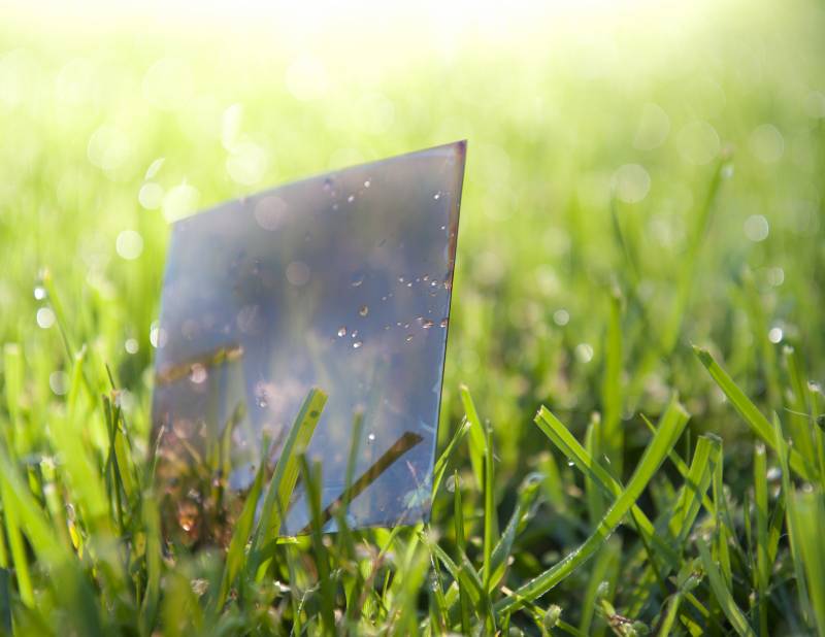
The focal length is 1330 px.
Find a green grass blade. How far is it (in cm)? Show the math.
Location: (606, 522)
Endpoints: (501, 612), (687, 418)
Size in the image = √((687 − 501)² + (612 − 418)²) = 269 px
Physical size ≈ 5.3 cm
Distance from the camera = focal length × physical size ÷ size in the image = 1330 × 5.3 ÷ 269 = 26.2 cm
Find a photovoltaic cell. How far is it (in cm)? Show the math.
Location: (304, 334)
Endpoints: (190, 544), (419, 152)
Size in the image = √((419 − 190)² + (544 − 152)²) = 454 px
Physical size ≈ 9.8 cm
Distance from the camera = focal length × physical size ÷ size in the image = 1330 × 9.8 ÷ 454 = 28.7 cm
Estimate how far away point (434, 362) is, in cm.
26.4
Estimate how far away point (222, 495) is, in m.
0.290
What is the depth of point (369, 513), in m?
0.268
